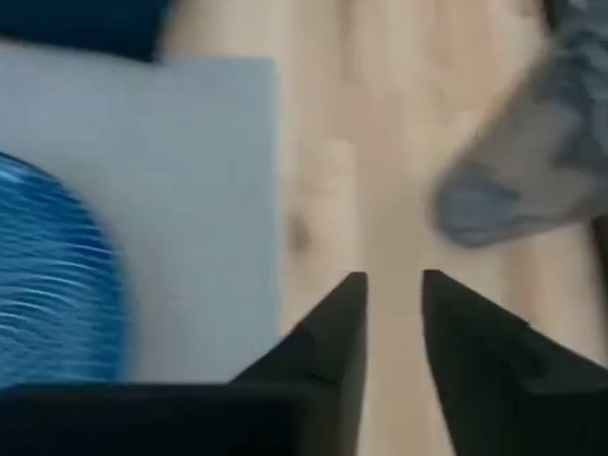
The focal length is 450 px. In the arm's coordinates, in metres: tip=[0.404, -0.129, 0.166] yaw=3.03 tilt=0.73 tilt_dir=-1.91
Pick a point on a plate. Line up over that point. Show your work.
Plate: at (17, 283)
Going straight down, the gripper lands at: (307, 338)
Gap right in the picture ≈ -0.159 m
Gap up in the picture ≈ 0.024 m
Picture right, in the arm's axes = (cos(yaw), sin(yaw)) = (cos(3.03), sin(3.03)) = (-0.994, 0.111)
Picture up, in the arm's axes = (-sin(yaw), cos(yaw)) = (-0.111, -0.994)
Move = gap right * picture right + gap up * picture up = -0.159 * (-0.994, 0.111) + 0.024 * (-0.111, -0.994) = (0.155, -0.042) m
New position = tip + move = (0.404, -0.129) + (0.155, -0.042) = (0.559, -0.171) m
Distance to move = sqrt(0.155^2 + (-0.042)^2) = 0.161 m
Lined up before the move (within 0.02 m)? 0.161 >= 0.02, so no
